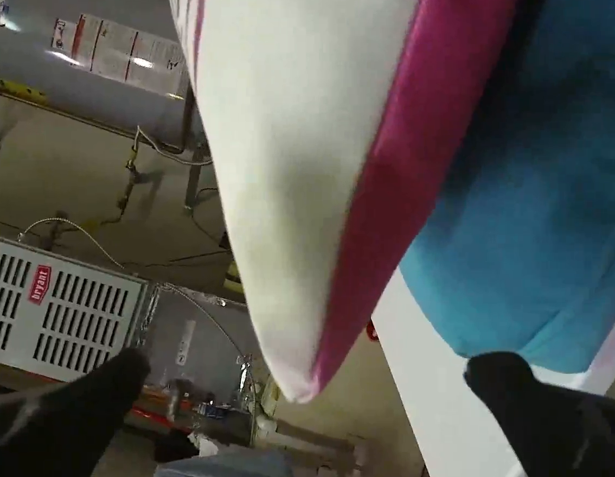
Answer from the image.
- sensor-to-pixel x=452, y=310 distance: 0.219 meters.
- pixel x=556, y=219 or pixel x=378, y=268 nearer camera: Pixel x=378, y=268.
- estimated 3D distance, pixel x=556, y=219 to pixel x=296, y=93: 0.110 meters.
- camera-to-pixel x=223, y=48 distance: 0.148 meters.
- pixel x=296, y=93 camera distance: 0.129 meters.
